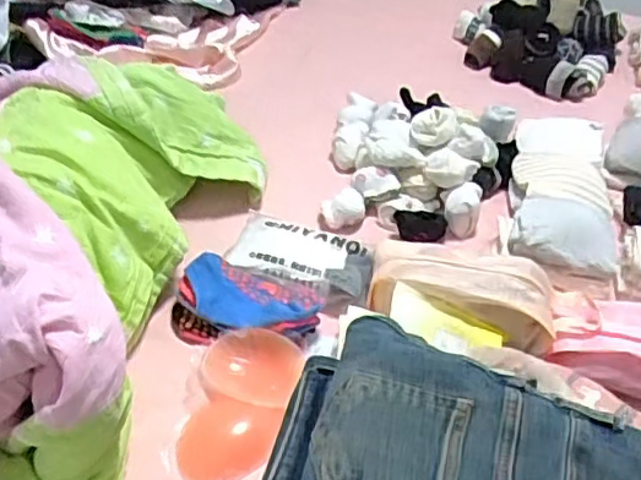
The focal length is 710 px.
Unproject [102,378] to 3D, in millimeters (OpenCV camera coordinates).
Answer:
(-187, 119, 597)

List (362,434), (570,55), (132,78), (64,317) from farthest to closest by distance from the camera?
(570,55) > (132,78) > (64,317) > (362,434)

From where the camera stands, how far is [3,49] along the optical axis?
1236 mm

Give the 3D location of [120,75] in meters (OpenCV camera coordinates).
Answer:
(-0.274, -0.226, 0.967)

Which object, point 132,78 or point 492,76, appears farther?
point 492,76

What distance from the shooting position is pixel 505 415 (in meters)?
0.548

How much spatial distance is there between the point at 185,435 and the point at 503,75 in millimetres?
908

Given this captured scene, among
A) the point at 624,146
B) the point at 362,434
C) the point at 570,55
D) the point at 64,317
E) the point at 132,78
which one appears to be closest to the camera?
the point at 362,434

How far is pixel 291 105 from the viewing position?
5.075 feet

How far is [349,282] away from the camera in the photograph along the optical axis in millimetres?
895

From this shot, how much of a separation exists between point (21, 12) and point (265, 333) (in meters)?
0.925

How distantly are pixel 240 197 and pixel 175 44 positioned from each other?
0.541 metres

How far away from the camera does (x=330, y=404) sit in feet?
1.805

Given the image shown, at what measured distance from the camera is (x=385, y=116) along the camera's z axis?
112.6cm

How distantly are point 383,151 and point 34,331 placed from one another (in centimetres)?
59.8

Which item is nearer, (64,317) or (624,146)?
(64,317)

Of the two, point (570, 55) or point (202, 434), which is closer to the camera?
point (202, 434)

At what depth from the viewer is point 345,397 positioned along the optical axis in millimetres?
540

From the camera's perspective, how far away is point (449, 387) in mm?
554

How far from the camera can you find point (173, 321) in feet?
2.860

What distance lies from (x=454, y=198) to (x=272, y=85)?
0.664 m

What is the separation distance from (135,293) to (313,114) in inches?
32.60

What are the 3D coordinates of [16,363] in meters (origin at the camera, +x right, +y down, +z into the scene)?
(-0.257, 0.104, 0.588)
